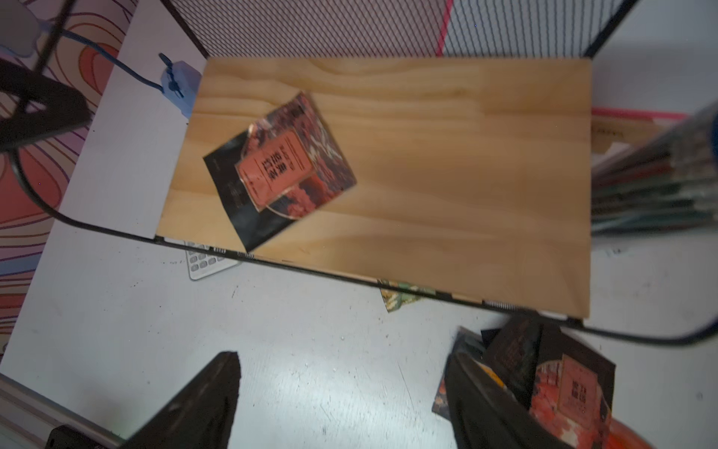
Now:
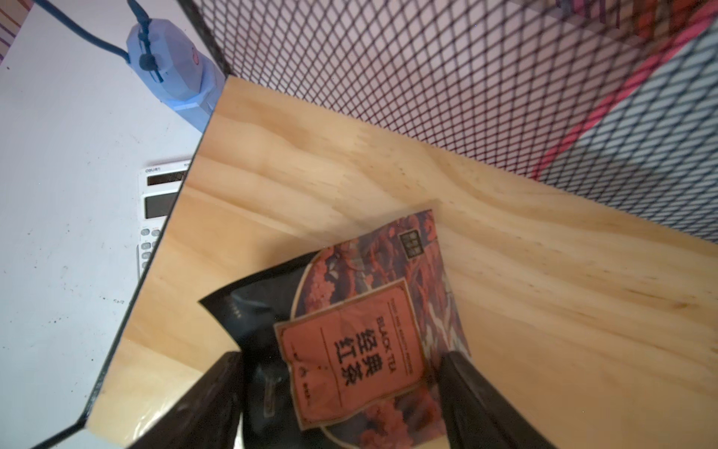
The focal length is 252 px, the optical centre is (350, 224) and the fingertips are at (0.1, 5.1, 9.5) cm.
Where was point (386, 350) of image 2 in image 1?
[287, 159]
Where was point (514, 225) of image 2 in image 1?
[358, 82]
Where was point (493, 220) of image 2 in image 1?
[347, 83]
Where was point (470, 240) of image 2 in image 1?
[337, 95]
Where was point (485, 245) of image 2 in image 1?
[345, 96]
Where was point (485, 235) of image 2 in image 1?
[344, 91]
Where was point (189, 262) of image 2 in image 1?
[198, 146]
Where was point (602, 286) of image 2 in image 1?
[410, 97]
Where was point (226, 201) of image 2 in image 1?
[214, 114]
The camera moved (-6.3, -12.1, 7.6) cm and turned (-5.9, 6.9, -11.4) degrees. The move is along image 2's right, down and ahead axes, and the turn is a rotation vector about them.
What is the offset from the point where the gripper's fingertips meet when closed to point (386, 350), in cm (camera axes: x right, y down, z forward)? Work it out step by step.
Match in image 1: (287, 159)
Lens distortion: small
Corrected for the turn = (287, 159) rotated by (5.9, -6.9, 11.4) degrees = (269, 112)
Shift in y = 112 - 350 = -238 px
Pixels from centre = 112 - 224 = -112 px
Depth = (focal length * move down - pixels from centre * move ahead) / shift = (252 * (-12.1) - (-112) * 7.6) / (-238) = (-3049.2 - (-851.2)) / (-238) = -2198 / (-238) = 9.2 cm
Right of the camera ≈ 1.3 cm
Down from the camera ≈ 4.3 cm
Offset = (right, down, depth) - fingertips = (1.3, 4.3, 9.2) - (0.1, 5.1, 9.5) = (1.2, -0.8, -0.3) cm
If I closed now, would that point be between the fingertips? yes
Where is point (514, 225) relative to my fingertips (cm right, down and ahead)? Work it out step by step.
Match in image 1: (358, 82)
Lens distortion: small, but non-square pixels can throw off triangulation
Depth ≈ 10.8 cm
Right of the camera = (x - centre x) * depth / focal length = (514 - 350) * 10.8 / 252 = 7.0 cm
Down from the camera = (y - centre y) * depth / focal length = (225 - 224) * 10.8 / 252 = 0.0 cm
Offset = (right, down, depth) - fingertips = (7.0, 0.0, 10.8) - (0.1, 5.1, 9.5) = (6.9, -5.1, 1.3) cm
If I closed now, would that point be between the fingertips? no
